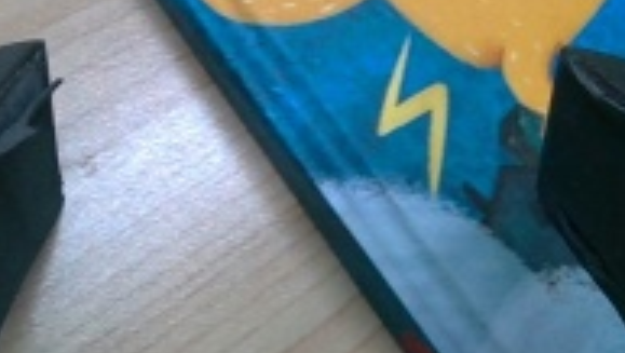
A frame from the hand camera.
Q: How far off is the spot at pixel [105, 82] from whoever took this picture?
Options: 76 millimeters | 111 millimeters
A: 111 millimeters
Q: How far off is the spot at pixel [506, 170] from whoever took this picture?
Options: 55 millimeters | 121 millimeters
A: 121 millimeters
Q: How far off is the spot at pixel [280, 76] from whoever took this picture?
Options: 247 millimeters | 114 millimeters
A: 114 millimeters
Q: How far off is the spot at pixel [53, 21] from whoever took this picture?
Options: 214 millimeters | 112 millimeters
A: 112 millimeters
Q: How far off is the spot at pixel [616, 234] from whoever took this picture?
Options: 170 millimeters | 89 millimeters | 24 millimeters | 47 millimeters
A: 89 millimeters
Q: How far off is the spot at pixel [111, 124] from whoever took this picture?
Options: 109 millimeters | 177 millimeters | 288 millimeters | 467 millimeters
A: 109 millimeters
